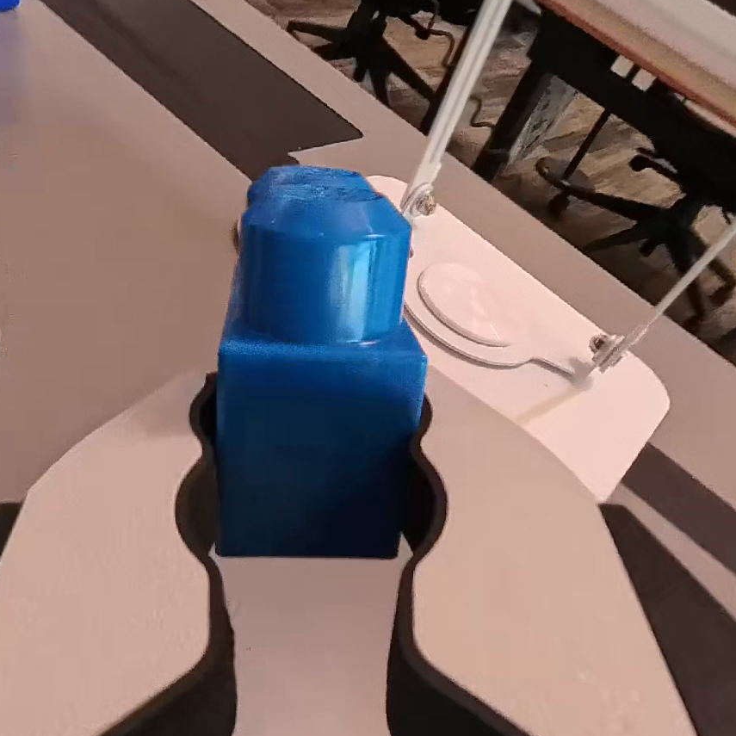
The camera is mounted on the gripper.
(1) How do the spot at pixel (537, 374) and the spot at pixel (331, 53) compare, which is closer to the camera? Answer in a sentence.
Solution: Pretty sure it's the spot at pixel (537, 374).
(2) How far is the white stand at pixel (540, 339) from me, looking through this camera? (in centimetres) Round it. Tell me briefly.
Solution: 39 centimetres, roughly.
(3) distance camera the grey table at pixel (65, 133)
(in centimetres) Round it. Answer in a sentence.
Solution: It's roughly 36 centimetres from the lens.
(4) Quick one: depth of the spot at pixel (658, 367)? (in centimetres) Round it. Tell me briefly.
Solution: Close to 44 centimetres.
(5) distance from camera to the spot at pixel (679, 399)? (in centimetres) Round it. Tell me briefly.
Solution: 42 centimetres, roughly.
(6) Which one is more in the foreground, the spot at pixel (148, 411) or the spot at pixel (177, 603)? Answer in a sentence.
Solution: The spot at pixel (177, 603) is closer to the camera.
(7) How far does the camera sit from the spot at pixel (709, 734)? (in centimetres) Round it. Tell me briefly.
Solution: About 7 centimetres.
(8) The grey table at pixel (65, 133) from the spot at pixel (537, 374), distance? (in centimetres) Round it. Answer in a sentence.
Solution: It's about 27 centimetres.
